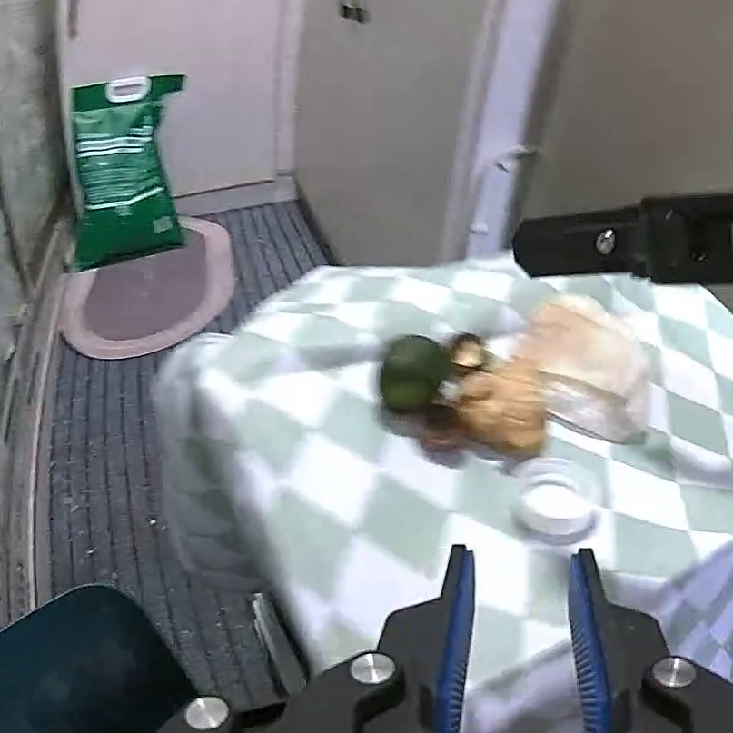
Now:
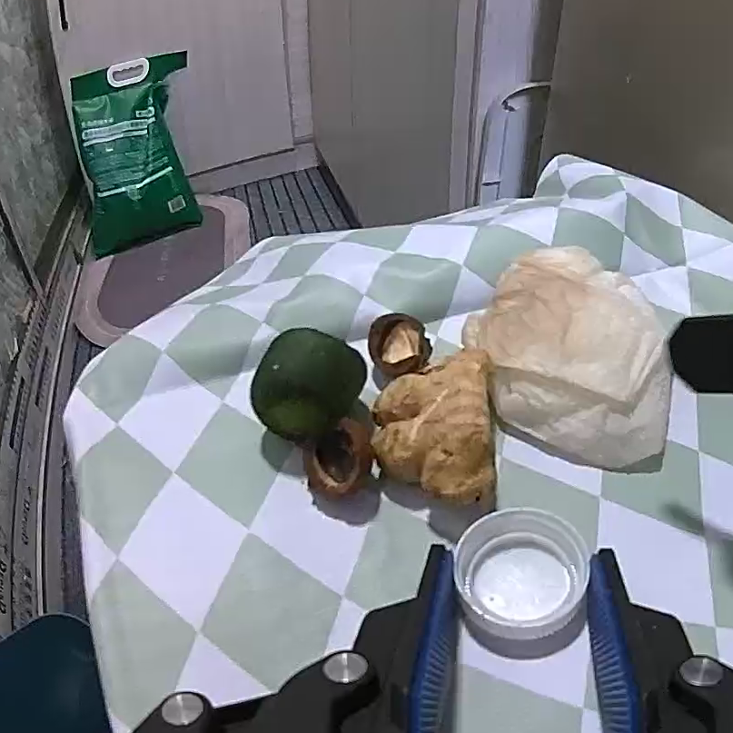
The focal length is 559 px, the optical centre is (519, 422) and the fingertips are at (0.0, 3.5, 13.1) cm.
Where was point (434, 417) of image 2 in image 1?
[508, 397]
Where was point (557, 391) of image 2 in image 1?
[578, 389]
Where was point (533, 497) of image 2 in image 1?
[564, 455]
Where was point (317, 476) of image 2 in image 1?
[425, 435]
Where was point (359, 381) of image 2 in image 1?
[449, 374]
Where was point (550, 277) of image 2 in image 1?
[571, 314]
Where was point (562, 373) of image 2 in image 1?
[582, 377]
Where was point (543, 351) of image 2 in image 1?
[569, 363]
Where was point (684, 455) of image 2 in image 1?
[659, 435]
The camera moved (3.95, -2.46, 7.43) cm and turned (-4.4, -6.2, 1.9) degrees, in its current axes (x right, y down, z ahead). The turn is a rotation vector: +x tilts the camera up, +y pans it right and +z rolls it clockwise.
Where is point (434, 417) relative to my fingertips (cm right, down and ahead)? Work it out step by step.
In image 1: (508, 397)
Lens distortion: small
Corrected for the turn = (508, 397) rotated by (4.4, 6.2, -1.9) degrees = (567, 353)
Disparity in x = 567 − 434 = 133 px
Pixels from centre = 567 − 519 = 48 px
Depth = (focal length × move right − pixels from centre × move ahead) / disparity = (559 × 3.95 − 48 × 7.43) / 133 = (2208.05 − 356.64) / 133 = 1851.41 / 133 = 13.9 cm
Right of the camera = (x − centre x) × depth / focal length = (434 − 519) × 13.9 / 559 = -2.1 cm
Down from the camera = (y − centre y) × depth / focal length = (417 − 422) × 13.9 / 559 = -0.1 cm
Offset = (right, down, depth) − fingertips = (-2.1, -0.1, 13.9) − (0.0, 3.5, 13.1) = (-2.1, -3.6, 0.8) cm
Is that point where the fingertips would close? no
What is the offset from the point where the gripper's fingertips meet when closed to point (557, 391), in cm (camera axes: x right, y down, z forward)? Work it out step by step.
In image 1: (578, 389)
Lens distortion: small
Corrected for the turn = (578, 389) rotated by (4.4, 6.2, -1.9) degrees = (639, 342)
Disparity in x = 639 − 557 = 82 px
Pixels from centre = 639 − 519 = 120 px
Depth = (focal length × move right − pixels from centre × move ahead) / disparity = (559 × 3.95 − 120 × 7.43) / 82 = (2208.05 − 891.6) / 82 = 1316.45 / 82 = 16.1 cm
Right of the camera = (x − centre x) × depth / focal length = (557 − 519) × 16.1 / 559 = 1.1 cm
Down from the camera = (y − centre y) × depth / focal length = (391 − 422) × 16.1 / 559 = -0.9 cm
Offset = (right, down, depth) − fingertips = (1.1, -0.9, 16.1) − (0.0, 3.5, 13.1) = (1.1, -4.4, 3.0) cm
Is that point where the fingertips would close? no
